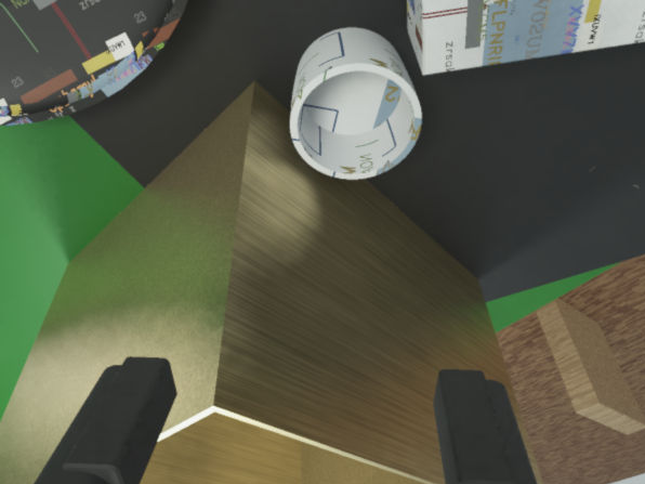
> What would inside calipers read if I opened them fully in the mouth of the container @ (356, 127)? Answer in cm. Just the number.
5.2
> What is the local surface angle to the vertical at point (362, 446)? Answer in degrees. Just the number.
0
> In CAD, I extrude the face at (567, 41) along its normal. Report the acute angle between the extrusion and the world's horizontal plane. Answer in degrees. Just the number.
90
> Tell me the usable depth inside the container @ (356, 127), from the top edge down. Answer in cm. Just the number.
3.1
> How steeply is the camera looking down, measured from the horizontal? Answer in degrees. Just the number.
44
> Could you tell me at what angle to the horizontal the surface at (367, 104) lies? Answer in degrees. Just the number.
0
